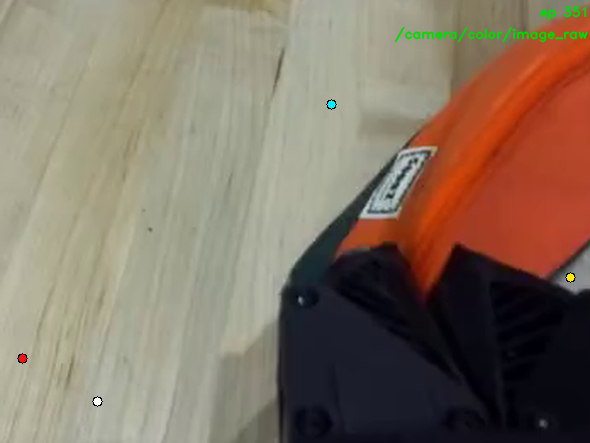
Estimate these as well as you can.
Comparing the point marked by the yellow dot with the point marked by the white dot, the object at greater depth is the point marked by the yellow dot.
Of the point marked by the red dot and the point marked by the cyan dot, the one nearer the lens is the point marked by the red dot.
